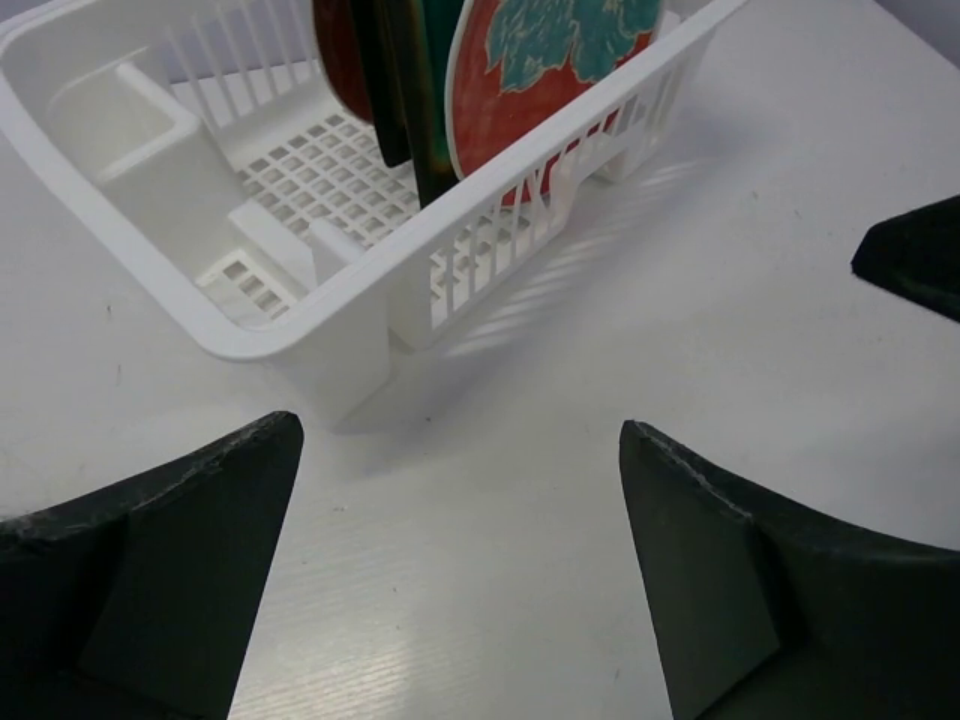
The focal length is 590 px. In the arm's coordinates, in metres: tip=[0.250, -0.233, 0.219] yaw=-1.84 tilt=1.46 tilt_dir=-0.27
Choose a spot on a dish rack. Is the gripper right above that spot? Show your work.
Dish rack: pixel (212, 161)
Spot straight below the gripper: (452, 602)
Error right in the picture ≈ -0.166 m
Error up in the picture ≈ 0.250 m
Picture right, in the arm's axes = (cos(yaw), sin(yaw)) = (cos(-1.84), sin(-1.84)) = (-0.266, -0.964)
Picture up, in the arm's axes = (-sin(yaw), cos(yaw)) = (0.964, -0.266)
Move = error right × picture right + error up × picture up = -0.166 × (-0.266, -0.964) + 0.250 × (0.964, -0.266) = (0.285, 0.094) m
Target = tip + move = (0.250, -0.233) + (0.285, 0.094) = (0.535, -0.139) m
Length of the move = √(0.285² + 0.094²) = 0.300 m
Lined up (within 0.02 m)? 0.300 ≥ 0.02, so no
